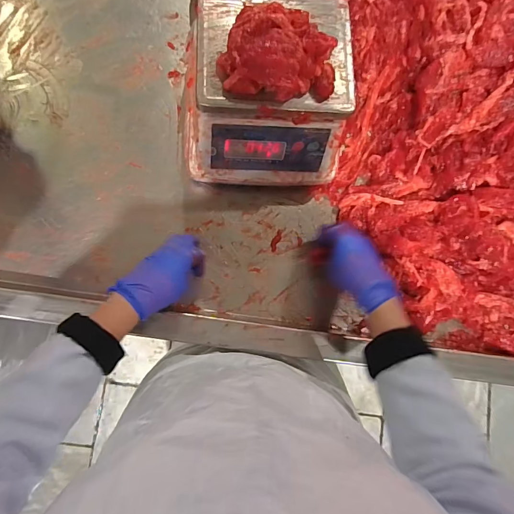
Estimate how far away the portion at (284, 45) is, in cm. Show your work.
Endpoints: (216, 70), (334, 70)
Physical span ~ 14.7 cm
Span in the image = 334 - 216 = 118 px
Focal length ~ 370 px
Depth = focal length * physical span / span in the image = 370 * 14.7 / 118 = 46.1 cm
